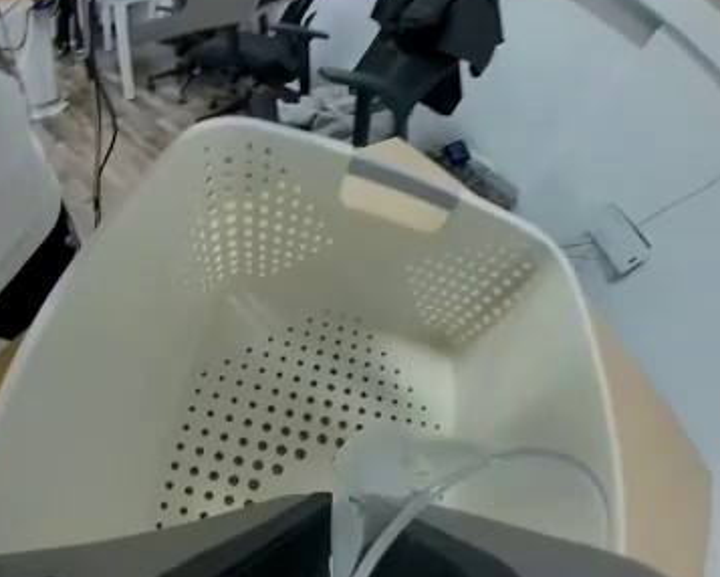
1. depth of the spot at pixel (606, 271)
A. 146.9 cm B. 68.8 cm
A
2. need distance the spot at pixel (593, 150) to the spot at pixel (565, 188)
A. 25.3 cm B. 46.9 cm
A
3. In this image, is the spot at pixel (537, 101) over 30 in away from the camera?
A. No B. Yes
B
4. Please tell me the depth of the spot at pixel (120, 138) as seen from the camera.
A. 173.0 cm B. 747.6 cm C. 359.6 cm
A
